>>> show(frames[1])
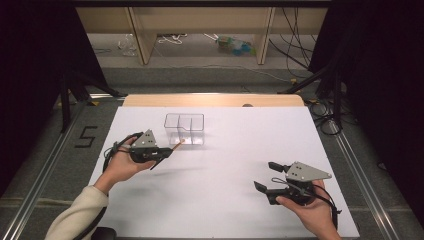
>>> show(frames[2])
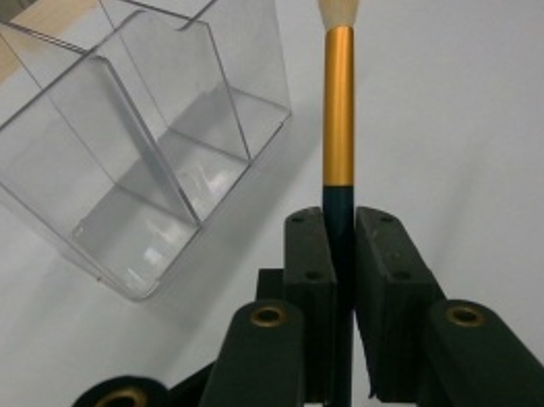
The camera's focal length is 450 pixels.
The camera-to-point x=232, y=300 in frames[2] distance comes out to 7 inches.
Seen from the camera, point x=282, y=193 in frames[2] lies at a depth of 8 inches.
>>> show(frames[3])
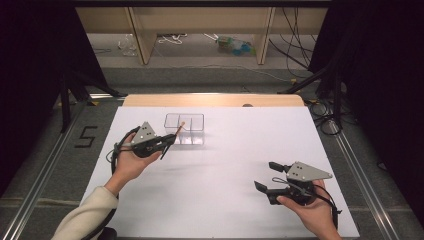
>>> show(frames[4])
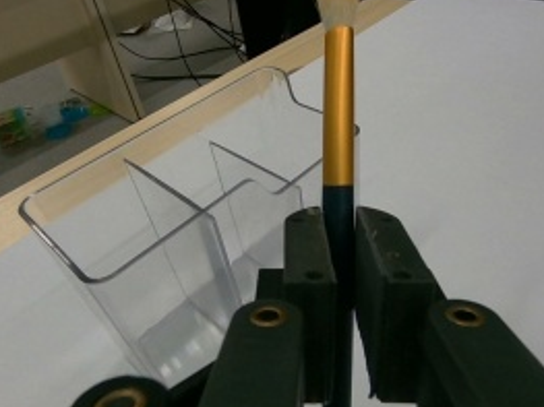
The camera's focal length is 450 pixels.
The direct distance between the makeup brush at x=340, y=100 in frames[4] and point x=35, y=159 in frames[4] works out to 74 inches.
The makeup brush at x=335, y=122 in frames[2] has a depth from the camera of 3 inches.
